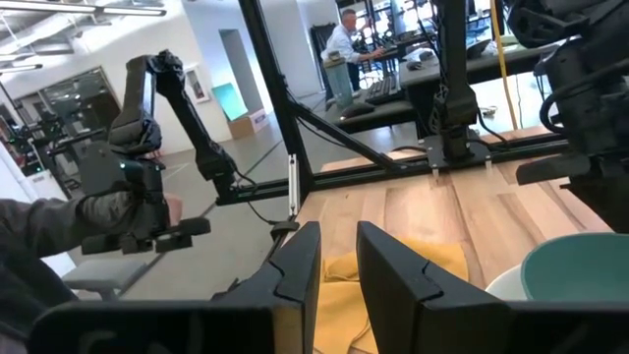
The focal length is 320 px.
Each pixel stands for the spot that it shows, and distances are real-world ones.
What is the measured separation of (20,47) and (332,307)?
20.039ft

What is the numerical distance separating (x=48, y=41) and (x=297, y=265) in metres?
6.252

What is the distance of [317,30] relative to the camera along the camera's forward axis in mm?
5101

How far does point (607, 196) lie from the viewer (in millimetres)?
308

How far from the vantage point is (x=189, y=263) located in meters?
2.311

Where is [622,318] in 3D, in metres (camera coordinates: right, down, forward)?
(0.034, 0.015, 0.034)

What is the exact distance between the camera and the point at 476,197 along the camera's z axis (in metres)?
0.581

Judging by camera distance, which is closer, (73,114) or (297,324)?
(297,324)

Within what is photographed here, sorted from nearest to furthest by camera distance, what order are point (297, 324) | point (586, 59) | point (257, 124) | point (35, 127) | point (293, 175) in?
point (297, 324) < point (586, 59) < point (293, 175) < point (35, 127) < point (257, 124)

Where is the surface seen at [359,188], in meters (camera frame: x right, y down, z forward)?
(0.112, 0.021, 0.744)

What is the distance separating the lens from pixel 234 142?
17.311 ft

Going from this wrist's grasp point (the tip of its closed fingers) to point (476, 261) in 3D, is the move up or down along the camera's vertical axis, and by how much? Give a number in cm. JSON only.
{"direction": "down", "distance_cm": 9.5}

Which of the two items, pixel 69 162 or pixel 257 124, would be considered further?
pixel 257 124

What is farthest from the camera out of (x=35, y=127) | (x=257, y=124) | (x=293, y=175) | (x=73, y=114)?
(x=257, y=124)

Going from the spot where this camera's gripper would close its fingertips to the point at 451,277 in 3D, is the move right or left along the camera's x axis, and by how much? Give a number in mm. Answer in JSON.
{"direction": "right", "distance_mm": 19}

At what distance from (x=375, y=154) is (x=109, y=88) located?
5.489m

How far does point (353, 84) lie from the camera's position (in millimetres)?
1306

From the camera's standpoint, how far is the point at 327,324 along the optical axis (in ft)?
1.302

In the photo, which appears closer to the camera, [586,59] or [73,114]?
[586,59]

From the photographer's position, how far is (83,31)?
4.675 m

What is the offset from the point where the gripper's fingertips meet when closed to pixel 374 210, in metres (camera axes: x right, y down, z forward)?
(0.116, 0.045, 0.524)

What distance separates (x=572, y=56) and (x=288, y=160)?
0.568 m

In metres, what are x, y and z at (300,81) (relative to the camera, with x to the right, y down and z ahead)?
(-0.186, -1.678, 5.436)

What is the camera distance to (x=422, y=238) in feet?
1.692

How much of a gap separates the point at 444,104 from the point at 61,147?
4.388 m

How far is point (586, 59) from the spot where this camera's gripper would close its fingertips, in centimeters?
32.3

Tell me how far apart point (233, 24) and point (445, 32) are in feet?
18.440
